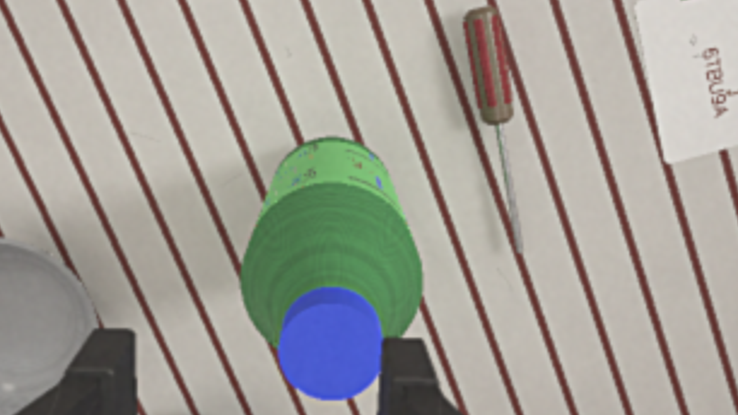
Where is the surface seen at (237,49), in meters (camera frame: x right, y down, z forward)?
(-0.068, -0.082, 0.359)

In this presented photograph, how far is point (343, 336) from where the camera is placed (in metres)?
0.203

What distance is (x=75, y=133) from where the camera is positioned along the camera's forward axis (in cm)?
36.5

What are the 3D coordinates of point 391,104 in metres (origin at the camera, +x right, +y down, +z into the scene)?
(0.011, -0.054, 0.371)

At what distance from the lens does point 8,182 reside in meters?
0.370

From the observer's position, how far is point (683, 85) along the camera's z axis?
37.5 cm

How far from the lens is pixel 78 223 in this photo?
14.86 inches

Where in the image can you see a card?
(703, 66)

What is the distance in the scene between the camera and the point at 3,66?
1.162 ft

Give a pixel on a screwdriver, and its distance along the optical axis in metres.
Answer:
[493, 90], 0.354 metres

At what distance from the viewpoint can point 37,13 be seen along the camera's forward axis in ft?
1.143

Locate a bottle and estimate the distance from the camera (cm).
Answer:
(331, 259), 22.7 cm

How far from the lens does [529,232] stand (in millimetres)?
392
